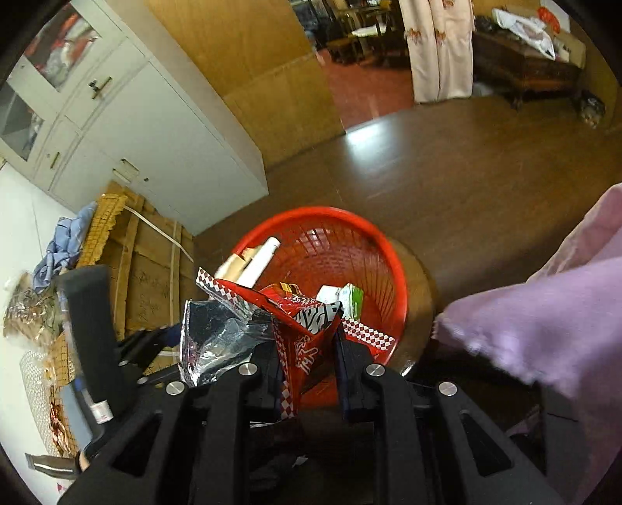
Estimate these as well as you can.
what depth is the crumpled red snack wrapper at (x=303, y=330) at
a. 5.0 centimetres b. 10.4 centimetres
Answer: b
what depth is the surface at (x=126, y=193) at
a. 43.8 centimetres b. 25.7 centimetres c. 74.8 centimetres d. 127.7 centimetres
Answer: c
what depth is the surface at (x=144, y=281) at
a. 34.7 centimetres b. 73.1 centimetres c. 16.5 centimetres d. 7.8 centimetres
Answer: b
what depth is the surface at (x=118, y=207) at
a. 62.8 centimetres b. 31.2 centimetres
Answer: a
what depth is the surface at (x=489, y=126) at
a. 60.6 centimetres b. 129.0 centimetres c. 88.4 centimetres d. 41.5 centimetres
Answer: c
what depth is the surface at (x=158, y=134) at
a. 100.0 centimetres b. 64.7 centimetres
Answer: b
